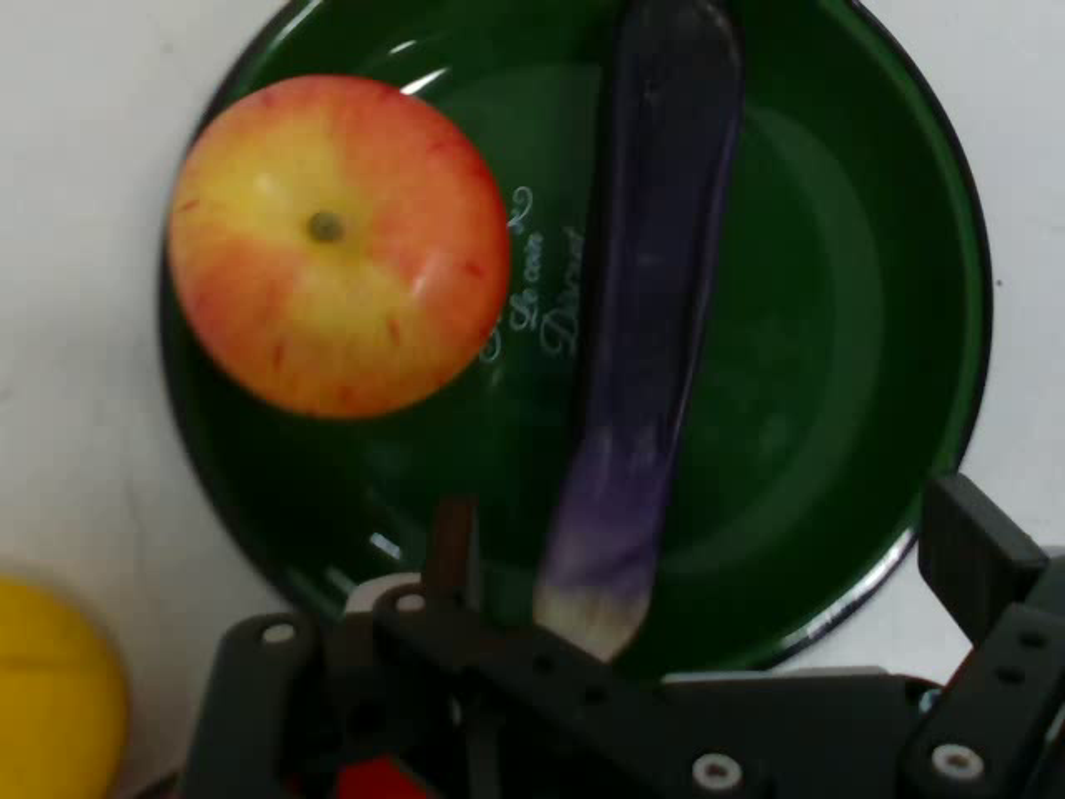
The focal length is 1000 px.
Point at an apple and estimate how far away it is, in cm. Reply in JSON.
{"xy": [336, 245], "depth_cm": 24.0}
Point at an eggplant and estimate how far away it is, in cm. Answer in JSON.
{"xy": [641, 335], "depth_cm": 26.6}
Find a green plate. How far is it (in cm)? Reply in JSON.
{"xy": [834, 416], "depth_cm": 29.5}
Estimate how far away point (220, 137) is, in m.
0.25
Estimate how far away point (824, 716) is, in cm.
11.0
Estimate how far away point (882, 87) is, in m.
0.29
